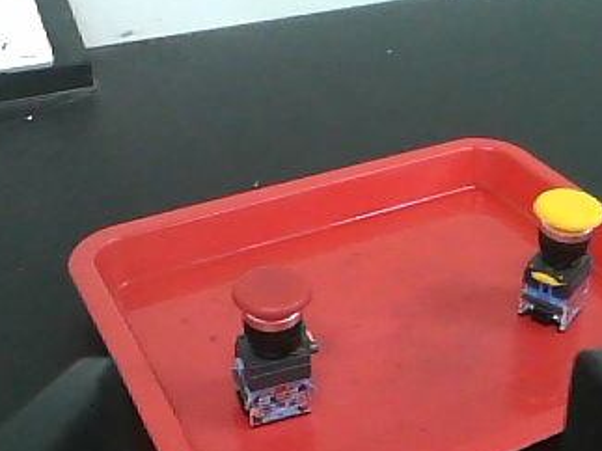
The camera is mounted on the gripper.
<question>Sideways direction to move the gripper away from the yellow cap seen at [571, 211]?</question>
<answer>Left</answer>
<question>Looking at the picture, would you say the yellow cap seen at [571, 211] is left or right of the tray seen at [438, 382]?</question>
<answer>Right</answer>
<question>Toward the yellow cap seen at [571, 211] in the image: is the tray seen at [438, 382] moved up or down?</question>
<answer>Up</answer>
